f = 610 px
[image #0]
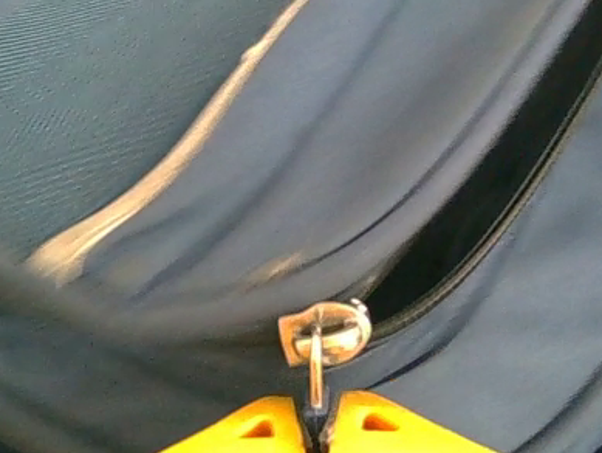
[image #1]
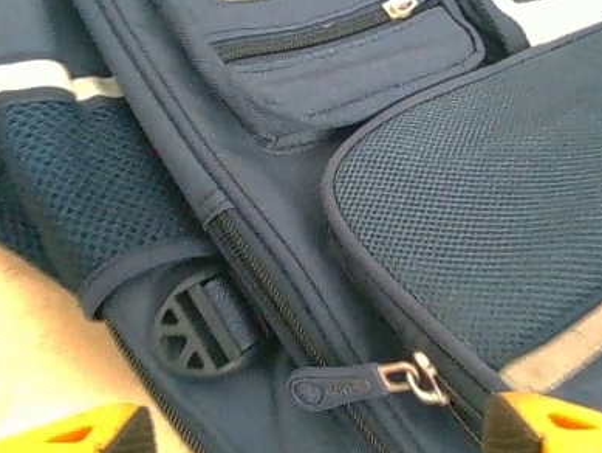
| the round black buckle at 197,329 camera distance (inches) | 7 |
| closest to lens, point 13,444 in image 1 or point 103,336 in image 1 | point 13,444 in image 1 |
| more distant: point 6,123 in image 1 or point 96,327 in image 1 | point 96,327 in image 1 |
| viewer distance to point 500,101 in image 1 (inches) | 8 |
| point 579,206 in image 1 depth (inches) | 8 |
